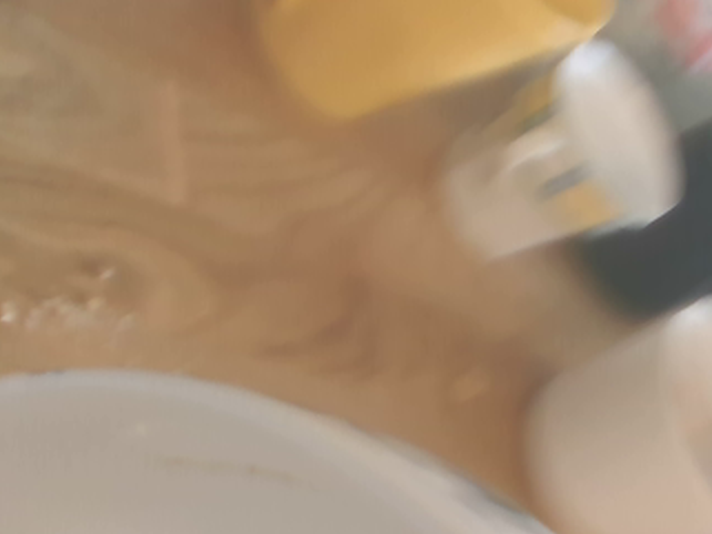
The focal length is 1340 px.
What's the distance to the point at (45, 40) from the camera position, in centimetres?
44 cm
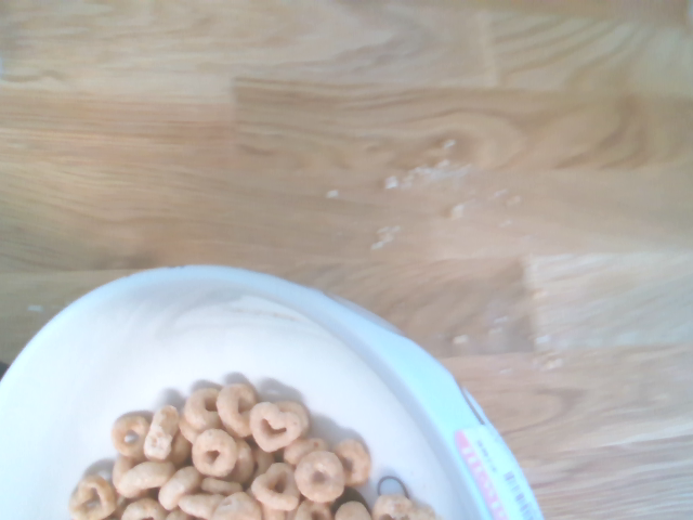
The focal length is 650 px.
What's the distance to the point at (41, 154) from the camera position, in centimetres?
29 cm
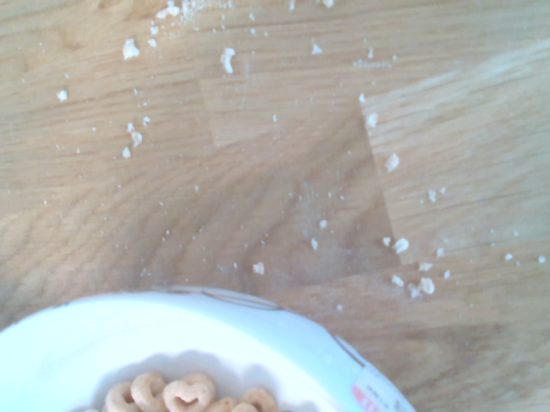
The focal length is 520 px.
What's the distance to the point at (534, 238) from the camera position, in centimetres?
14 cm
